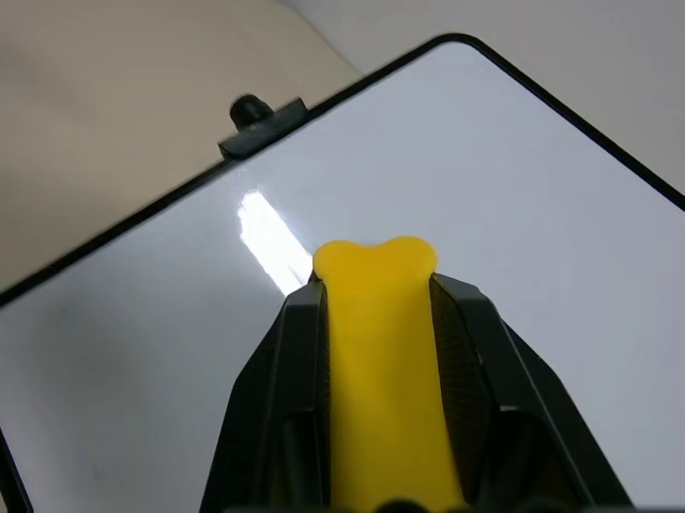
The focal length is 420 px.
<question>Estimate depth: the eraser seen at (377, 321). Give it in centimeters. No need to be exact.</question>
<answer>Somewhere near 9 centimeters.</answer>
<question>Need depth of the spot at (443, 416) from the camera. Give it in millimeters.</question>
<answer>Approximately 82 millimeters.</answer>
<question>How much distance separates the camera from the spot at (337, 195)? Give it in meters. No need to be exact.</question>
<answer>Close to 0.13 meters.</answer>
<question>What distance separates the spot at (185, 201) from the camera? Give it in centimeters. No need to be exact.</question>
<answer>Its depth is about 13 centimeters.</answer>
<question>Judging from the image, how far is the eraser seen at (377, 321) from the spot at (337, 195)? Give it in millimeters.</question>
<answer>51 millimeters or so.</answer>
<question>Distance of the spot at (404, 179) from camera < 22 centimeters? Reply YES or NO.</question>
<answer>YES</answer>
